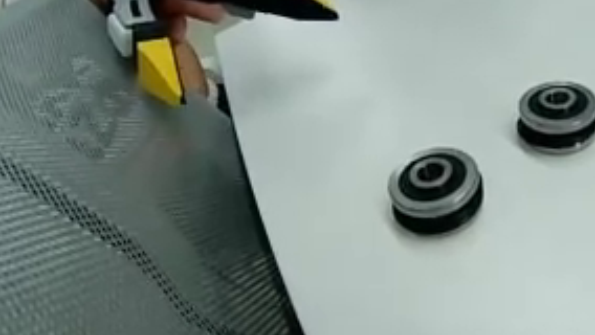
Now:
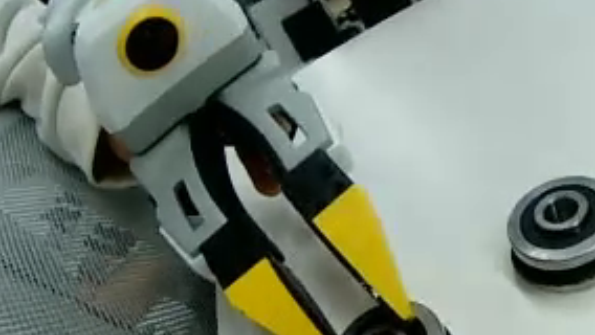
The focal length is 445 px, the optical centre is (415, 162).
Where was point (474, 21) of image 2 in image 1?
out of view
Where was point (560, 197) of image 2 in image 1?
[550, 94]
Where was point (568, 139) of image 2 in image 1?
[547, 67]
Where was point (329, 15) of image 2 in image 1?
out of view
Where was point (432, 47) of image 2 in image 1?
out of view
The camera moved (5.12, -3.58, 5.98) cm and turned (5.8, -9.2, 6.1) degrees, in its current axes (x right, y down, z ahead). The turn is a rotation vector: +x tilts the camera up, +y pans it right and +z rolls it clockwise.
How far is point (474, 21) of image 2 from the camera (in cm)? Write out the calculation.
Match in image 1: out of view, so can't triangulate
Depth ≈ 42.4 cm
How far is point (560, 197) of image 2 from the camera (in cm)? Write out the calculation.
Match in image 1: (550, 94)
Lens distortion: too large to triangulate
Depth ≈ 15.3 cm
